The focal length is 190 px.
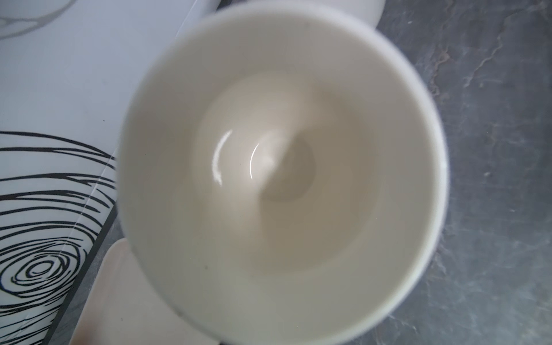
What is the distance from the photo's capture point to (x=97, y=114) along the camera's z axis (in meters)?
0.20

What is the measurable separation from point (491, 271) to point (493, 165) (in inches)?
2.26

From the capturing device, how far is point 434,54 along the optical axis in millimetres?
133

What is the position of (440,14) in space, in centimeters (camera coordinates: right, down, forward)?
(11.7, -10.5, 13.5)

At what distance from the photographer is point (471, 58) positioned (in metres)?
0.13

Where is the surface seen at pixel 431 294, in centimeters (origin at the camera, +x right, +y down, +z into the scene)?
(9.5, 6.7, 11.6)

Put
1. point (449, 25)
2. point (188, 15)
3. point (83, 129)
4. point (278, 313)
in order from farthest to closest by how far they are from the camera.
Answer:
point (188, 15) > point (83, 129) > point (449, 25) > point (278, 313)

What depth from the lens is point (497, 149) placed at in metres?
0.12

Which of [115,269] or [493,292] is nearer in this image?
[493,292]

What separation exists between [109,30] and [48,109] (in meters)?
0.09

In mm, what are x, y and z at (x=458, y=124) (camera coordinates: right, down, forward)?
(118, -31, 123)

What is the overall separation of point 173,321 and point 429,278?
199 mm

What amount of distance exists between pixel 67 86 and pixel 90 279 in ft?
0.62

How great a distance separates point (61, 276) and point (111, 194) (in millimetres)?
116

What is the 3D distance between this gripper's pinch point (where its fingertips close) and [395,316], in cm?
8.7

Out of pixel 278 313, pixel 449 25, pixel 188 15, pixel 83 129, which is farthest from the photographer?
pixel 188 15

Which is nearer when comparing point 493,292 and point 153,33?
point 493,292

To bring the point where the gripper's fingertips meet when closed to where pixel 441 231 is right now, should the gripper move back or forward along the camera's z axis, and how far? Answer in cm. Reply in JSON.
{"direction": "forward", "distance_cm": 2.4}

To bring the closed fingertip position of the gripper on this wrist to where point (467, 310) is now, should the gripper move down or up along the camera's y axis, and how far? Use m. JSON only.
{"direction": "down", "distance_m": 0.021}

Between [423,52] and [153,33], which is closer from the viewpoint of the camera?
[423,52]

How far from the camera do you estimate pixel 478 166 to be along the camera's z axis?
0.384 ft

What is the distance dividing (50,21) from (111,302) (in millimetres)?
236

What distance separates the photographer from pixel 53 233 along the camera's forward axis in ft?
0.71

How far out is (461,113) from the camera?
123 mm

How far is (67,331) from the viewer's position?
0.22 meters

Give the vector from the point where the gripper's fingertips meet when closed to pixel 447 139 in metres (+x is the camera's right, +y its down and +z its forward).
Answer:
(0.113, -0.073, 0.030)

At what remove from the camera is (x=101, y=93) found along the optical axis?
19.2 cm
